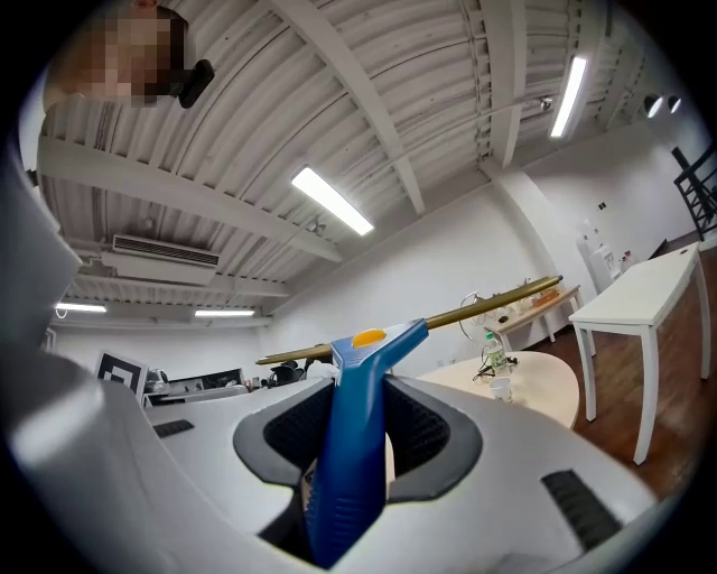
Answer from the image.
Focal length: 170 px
Prompt: What's the depth of point (388, 302) in this frame?
a) 26.68 m
b) 2.84 m
c) 5.99 m
d) 12.64 m
Response: b

Prompt: Tell me the distance from the viewpoint to point (207, 345).
a) 1.51 m
b) 3.20 m
Response: b

Prompt: For the log: distance between point (207, 345) and point (333, 227)?
a) 7.59 m
b) 4.14 m
Response: b

